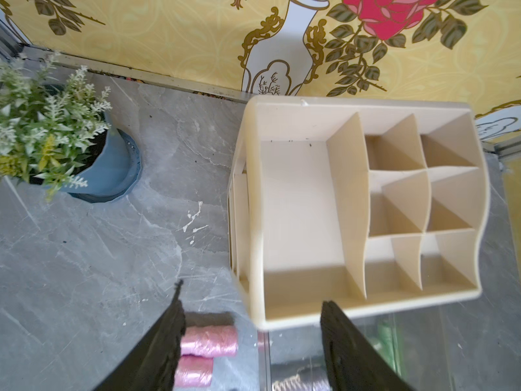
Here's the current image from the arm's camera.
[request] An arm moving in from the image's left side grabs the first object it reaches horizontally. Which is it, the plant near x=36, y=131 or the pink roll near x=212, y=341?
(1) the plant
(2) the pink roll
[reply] (1) the plant
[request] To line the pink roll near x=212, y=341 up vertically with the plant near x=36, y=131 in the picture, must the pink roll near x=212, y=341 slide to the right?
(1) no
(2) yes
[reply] (1) no
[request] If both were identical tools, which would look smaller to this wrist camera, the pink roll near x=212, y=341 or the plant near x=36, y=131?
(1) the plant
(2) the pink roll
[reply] (2) the pink roll
